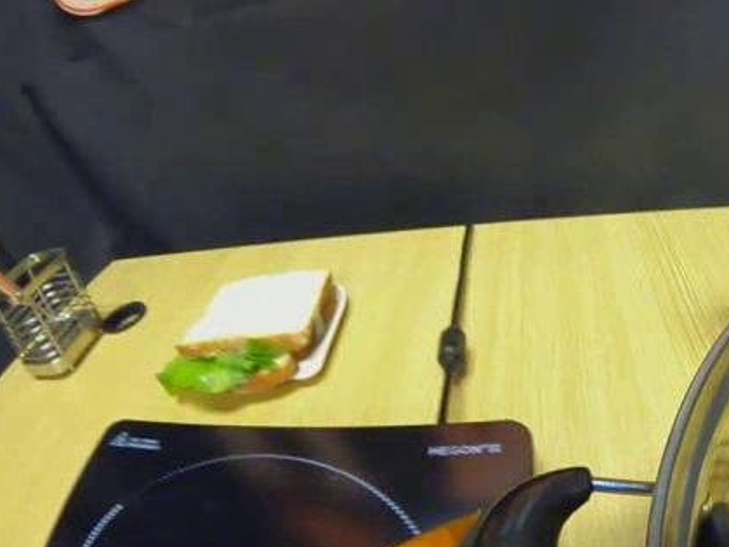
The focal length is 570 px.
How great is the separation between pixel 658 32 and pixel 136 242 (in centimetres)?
74.3

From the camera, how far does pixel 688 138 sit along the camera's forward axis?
496mm

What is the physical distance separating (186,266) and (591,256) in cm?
47.7

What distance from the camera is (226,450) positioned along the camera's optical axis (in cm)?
30.0

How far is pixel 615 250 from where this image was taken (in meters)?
0.474

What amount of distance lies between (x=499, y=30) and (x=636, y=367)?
38.6cm

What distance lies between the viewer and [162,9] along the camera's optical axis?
58.1 centimetres

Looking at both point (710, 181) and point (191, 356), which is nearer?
point (191, 356)

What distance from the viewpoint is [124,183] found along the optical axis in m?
0.732

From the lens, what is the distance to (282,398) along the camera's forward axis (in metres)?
0.406

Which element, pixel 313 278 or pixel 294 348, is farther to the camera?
pixel 313 278

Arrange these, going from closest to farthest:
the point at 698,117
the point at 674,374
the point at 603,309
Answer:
the point at 674,374, the point at 603,309, the point at 698,117

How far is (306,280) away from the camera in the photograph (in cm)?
48.4

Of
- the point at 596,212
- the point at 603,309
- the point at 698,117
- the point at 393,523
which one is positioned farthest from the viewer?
the point at 596,212

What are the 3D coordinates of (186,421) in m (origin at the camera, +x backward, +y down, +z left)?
(-0.404, 0.123, 0.146)

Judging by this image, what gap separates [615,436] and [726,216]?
34.8cm

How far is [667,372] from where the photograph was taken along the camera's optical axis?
12.60 inches

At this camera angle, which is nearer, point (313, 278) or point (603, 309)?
point (603, 309)

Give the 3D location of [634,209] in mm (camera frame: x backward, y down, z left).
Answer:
(-566, -84, -300)

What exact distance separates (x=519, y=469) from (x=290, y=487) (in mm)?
116

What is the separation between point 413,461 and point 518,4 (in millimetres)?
466

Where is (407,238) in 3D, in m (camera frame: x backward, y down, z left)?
(-0.605, -0.042, -0.046)

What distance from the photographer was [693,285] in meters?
0.393
